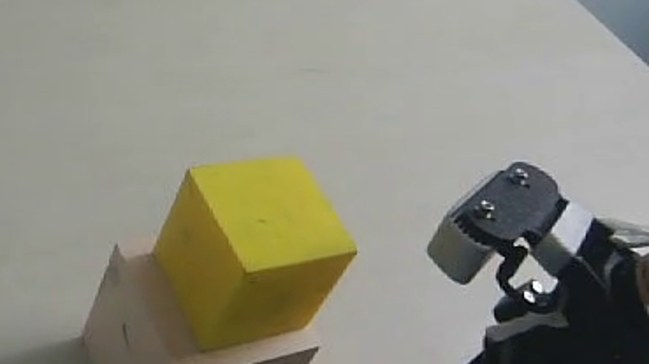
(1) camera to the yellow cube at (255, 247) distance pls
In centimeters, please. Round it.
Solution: 35 centimeters from the camera.
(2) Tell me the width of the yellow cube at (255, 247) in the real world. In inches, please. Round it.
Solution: About 3 inches, judging by the image.
